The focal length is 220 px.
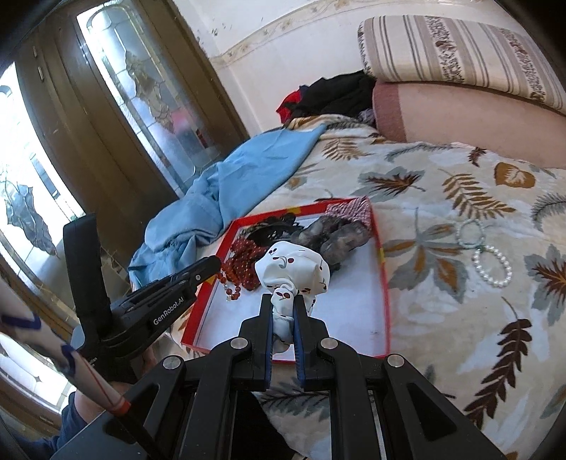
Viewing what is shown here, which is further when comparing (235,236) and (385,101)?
(385,101)

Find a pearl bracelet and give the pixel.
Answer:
(493, 265)

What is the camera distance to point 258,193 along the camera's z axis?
509mm

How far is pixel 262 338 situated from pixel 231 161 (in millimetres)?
807

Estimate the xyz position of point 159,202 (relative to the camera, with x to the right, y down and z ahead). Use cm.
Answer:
(-59.8, -20.9, 94.9)

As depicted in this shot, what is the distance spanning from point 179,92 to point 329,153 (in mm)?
916

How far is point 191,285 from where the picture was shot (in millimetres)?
158

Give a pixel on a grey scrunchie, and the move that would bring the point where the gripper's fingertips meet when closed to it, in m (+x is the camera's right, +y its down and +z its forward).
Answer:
(332,237), offset (0.061, -0.045, 0.120)

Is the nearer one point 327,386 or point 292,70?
point 327,386

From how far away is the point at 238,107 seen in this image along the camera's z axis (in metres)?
1.110

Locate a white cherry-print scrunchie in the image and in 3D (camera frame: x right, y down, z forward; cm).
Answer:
(293, 269), at (0.8, 1.4, 12.4)

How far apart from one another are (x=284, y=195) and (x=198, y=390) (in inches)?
17.68

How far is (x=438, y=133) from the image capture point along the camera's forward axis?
42.7 centimetres

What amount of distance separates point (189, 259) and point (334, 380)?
1.315ft

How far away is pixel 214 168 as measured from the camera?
0.784 meters

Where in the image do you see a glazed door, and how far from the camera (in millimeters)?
[152,106], 781 millimeters

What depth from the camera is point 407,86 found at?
0.416 m

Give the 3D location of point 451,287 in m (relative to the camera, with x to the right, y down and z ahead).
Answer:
(0.213, 0.054, 0.202)

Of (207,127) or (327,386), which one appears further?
(207,127)

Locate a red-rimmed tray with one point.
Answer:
(382, 283)

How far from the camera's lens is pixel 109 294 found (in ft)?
2.720

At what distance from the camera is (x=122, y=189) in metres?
0.794
